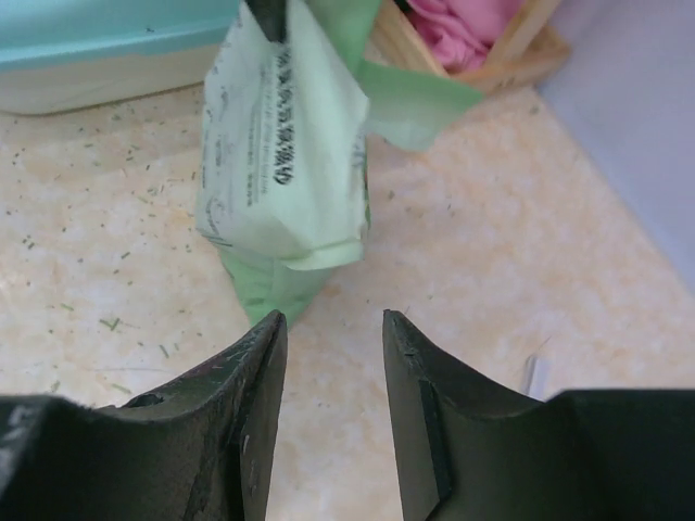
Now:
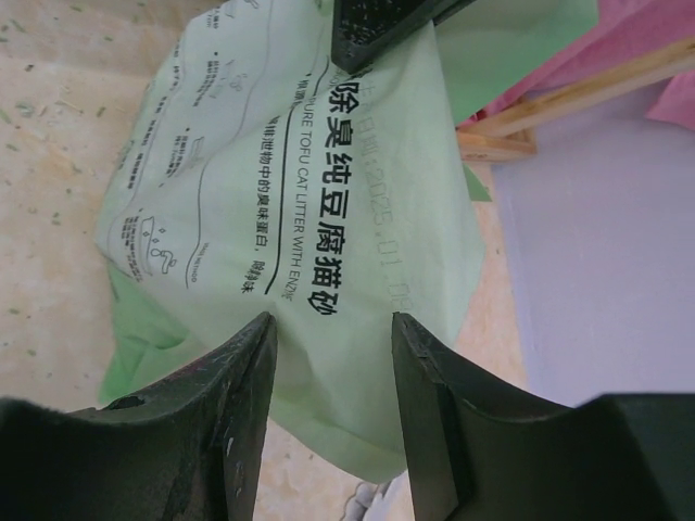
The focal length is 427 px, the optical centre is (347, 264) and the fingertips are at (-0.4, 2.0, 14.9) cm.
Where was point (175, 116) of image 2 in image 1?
[213, 134]
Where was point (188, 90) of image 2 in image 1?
[216, 117]
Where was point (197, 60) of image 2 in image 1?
[214, 98]
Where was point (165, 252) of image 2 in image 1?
[221, 203]
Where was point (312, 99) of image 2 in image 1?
[268, 71]
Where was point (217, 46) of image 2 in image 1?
[221, 82]
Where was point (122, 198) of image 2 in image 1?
[200, 196]
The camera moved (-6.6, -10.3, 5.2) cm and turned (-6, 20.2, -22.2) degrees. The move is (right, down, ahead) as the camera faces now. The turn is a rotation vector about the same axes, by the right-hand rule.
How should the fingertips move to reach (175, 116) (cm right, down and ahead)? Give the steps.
In image 1: (213, 134)
Lens distortion: small
Without the rotation = (213, 134) rotated by (6, -20.2, 22.2) degrees = (100, -29)
Disparity in y = -29 - 116 = -145 px
Pixels from centre = -29 - 264 = -293 px
Depth = (focal length × move down - pixels from centre × move ahead) / disparity = (427 × (-10.3) - (-293) × 5.2) / (-145) = (-4398.1 - (-1523.6)) / (-145) = -2874.5 / (-145) = 19.8 cm
Right of the camera = (x - centre x) × depth / focal length = (175 - 347) × 19.8 / 427 = -8.0 cm
Down from the camera = (y - centre y) × depth / focal length = (116 - 264) × 19.8 / 427 = -6.9 cm
From the fingertips = (right, down, depth) - fingertips = (-8.0, -6.9, 19.8) - (-0.4, 2.0, 14.9) = (-7.6, -8.9, 4.9) cm
Between the fingers? no
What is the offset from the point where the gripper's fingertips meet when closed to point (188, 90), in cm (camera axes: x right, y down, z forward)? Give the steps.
In image 1: (216, 117)
Lens distortion: small
Without the rotation = (216, 117) rotated by (6, -20.2, 22.2) degrees = (112, -46)
Disparity in y = -46 - 90 = -136 px
Pixels from centre = -46 - 264 = -310 px
Depth = (focal length × move down - pixels from centre × move ahead) / disparity = (427 × (-10.3) - (-310) × 5.2) / (-136) = (-4398.1 - (-1612)) / (-136) = -2786.1 / (-136) = 20.5 cm
Right of the camera = (x - centre x) × depth / focal length = (188 - 347) × 20.5 / 427 = -7.6 cm
Down from the camera = (y - centre y) × depth / focal length = (90 - 264) × 20.5 / 427 = -8.4 cm
From the fingertips = (right, down, depth) - fingertips = (-7.6, -8.4, 20.5) - (-0.4, 2.0, 14.9) = (-7.2, -10.4, 5.6) cm
Between the fingers? no
